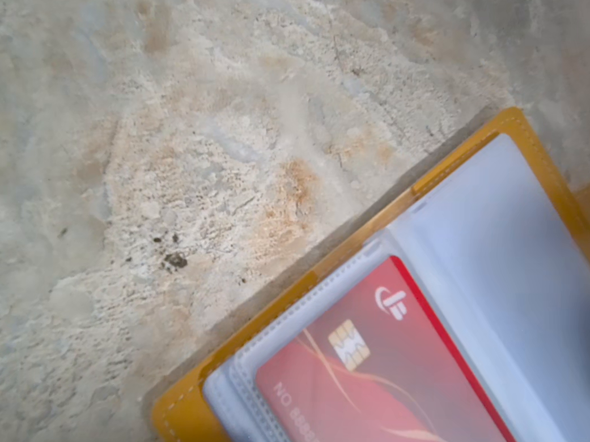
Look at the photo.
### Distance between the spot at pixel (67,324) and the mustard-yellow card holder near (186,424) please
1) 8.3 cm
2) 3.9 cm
2

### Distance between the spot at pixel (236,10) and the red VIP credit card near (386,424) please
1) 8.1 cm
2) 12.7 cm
2

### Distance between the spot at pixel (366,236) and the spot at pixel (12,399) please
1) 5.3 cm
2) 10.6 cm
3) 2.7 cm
2

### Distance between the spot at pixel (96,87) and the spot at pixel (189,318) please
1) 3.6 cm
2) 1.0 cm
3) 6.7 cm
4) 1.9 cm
3

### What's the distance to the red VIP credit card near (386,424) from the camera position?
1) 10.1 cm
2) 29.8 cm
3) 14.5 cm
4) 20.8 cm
1

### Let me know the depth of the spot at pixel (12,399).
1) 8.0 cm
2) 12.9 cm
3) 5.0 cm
1

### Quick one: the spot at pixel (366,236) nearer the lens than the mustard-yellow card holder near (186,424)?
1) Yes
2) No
2

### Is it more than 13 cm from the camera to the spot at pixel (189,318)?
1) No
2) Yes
1

